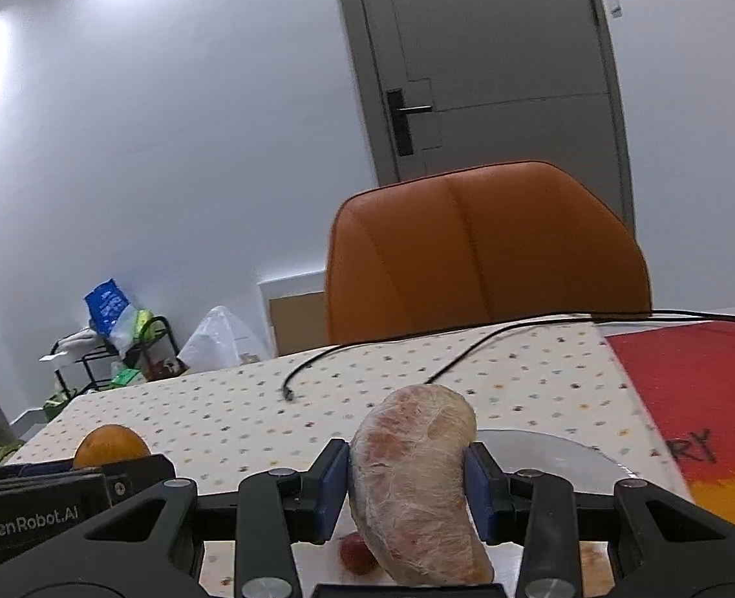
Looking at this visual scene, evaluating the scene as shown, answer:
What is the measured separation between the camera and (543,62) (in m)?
1.415

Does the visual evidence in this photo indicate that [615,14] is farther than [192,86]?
No

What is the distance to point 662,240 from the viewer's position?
130.3 cm

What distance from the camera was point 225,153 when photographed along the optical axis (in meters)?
1.691

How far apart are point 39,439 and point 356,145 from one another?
1.368m

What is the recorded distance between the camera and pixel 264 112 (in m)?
1.623

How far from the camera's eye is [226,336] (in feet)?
5.524

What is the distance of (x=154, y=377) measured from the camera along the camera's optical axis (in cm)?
180.1

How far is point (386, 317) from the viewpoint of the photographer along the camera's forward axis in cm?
60.3

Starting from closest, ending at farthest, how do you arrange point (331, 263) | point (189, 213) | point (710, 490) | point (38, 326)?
1. point (710, 490)
2. point (331, 263)
3. point (189, 213)
4. point (38, 326)

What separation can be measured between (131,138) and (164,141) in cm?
16.8

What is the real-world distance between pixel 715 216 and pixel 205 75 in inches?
67.47

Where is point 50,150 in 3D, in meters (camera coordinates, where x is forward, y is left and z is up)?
(1.792, 1.457, 0.699)

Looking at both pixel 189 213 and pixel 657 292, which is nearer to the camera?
pixel 657 292

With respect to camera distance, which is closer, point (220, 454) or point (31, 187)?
point (220, 454)

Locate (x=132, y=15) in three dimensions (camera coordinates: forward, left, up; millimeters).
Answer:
(1556, 976, 1165)

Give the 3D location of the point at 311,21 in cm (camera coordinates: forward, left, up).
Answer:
(149.2, 21.2, 97.2)

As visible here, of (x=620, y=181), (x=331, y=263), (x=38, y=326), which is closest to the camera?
(x=331, y=263)

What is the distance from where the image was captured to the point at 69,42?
1.620 meters

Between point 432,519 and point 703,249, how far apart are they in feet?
4.219

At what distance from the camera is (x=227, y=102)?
162.7 centimetres

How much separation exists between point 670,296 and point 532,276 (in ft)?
3.080

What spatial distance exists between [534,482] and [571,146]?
5.389 feet
